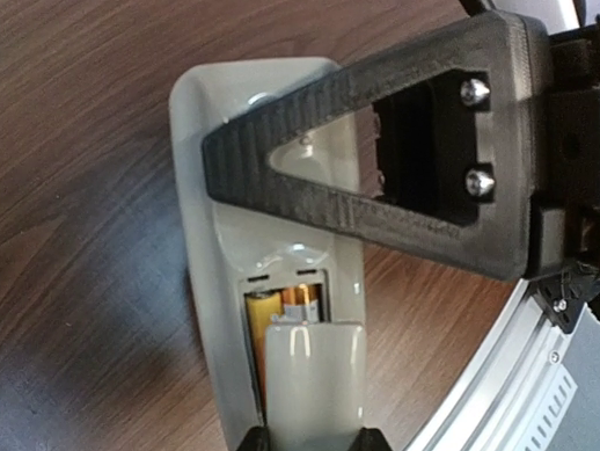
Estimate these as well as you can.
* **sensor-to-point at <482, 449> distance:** 24.4 cm
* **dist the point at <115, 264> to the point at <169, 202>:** 5.2 cm
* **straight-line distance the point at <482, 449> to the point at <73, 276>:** 31.5 cm
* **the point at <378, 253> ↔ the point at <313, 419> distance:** 19.3 cm
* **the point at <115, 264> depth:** 21.7 cm
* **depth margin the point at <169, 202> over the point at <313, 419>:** 15.4 cm
